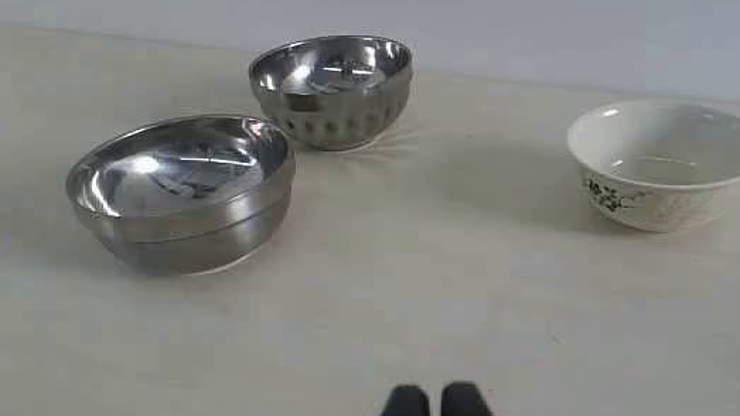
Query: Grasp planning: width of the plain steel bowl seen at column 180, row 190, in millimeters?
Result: Something like 131 millimeters.
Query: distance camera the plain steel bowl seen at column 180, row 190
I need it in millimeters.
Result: The camera is 479 millimeters from the plain steel bowl seen at column 180, row 190.
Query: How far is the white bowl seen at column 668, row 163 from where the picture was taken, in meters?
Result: It's roughly 0.514 meters from the lens.
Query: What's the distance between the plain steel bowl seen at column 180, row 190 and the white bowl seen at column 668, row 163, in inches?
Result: They're about 13.7 inches apart.
